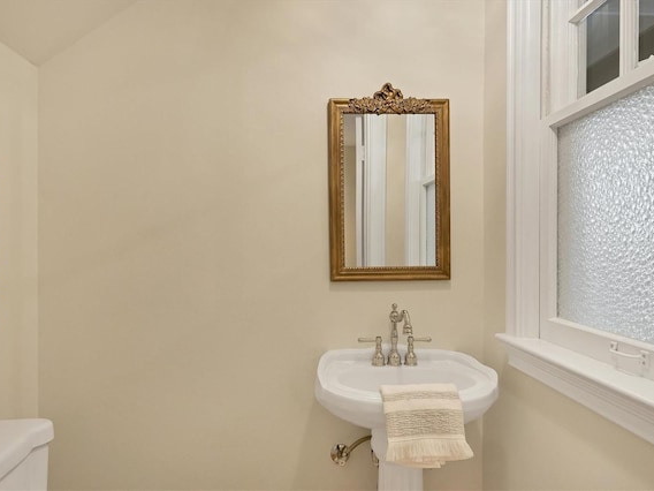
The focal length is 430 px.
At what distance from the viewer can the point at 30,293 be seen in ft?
5.31

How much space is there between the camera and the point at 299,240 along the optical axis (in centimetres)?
169

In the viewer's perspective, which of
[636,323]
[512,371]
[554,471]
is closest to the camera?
[636,323]

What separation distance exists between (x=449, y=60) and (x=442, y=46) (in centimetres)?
6

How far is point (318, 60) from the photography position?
66.5 inches

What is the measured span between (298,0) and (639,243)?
4.67 feet

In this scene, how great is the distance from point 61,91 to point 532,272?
183 cm

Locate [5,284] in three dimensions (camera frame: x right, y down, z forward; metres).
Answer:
(-1.13, 0.13, 1.50)

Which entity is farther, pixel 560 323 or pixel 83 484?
pixel 83 484

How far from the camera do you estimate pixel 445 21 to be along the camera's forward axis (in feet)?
5.62

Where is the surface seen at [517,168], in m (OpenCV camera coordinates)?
(0.64, -0.26, 1.46)

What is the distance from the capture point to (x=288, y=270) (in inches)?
66.5

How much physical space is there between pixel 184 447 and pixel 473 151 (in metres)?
1.61

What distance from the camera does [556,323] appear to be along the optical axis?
1.34 metres

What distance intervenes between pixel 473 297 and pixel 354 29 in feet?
3.78

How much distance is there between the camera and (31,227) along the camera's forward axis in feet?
5.31

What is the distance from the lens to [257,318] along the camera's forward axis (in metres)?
1.68

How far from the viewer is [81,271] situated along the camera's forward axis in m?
1.66

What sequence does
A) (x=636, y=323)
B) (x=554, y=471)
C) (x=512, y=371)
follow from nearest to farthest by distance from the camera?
(x=636, y=323)
(x=554, y=471)
(x=512, y=371)

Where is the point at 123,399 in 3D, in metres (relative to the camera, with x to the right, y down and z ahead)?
(-0.79, 0.59, 1.67)

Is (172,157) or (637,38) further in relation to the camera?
(172,157)

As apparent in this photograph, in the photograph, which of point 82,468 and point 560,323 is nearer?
point 560,323

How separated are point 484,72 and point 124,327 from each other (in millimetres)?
1716
